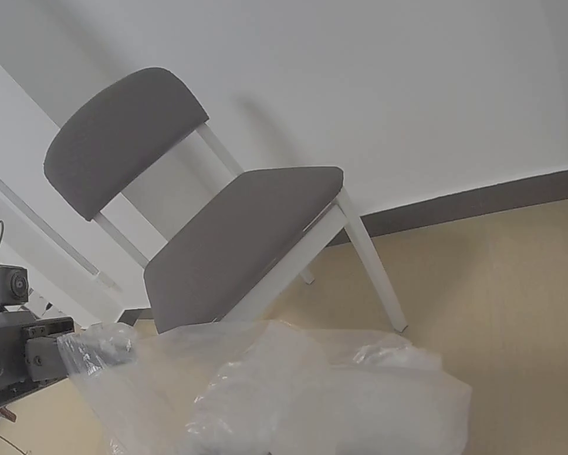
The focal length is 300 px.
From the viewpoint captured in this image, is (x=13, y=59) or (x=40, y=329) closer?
(x=40, y=329)

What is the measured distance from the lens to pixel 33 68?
2.089 ft

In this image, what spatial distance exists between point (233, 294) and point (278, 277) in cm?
9.1

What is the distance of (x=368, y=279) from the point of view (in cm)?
88.4

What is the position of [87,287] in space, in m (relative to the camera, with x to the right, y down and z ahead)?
(-0.963, 0.266, 1.269)

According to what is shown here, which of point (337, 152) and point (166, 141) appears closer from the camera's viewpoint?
point (166, 141)

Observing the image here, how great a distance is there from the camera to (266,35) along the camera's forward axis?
0.700 metres

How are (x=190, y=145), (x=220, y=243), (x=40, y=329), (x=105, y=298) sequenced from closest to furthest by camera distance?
(x=40, y=329)
(x=220, y=243)
(x=190, y=145)
(x=105, y=298)

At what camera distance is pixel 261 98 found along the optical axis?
32.04 inches

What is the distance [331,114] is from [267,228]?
0.470 meters

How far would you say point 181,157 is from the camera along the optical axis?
1014mm

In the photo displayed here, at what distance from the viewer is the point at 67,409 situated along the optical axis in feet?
3.868

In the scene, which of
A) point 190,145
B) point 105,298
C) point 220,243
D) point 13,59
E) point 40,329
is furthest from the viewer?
point 105,298

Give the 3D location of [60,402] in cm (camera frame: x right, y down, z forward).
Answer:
(-130.3, 98.7, 127.0)

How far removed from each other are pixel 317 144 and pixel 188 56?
1.411 ft

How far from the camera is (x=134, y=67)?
0.820 metres

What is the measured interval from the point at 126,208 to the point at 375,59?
773 mm

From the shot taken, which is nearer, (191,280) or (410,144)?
(191,280)

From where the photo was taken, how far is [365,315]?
791 mm

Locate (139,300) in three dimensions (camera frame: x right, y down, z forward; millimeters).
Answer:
(-677, 326, 1285)

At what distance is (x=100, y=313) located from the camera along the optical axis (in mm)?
1310

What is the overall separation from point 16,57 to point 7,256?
3.149ft

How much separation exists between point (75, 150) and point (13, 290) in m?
0.548
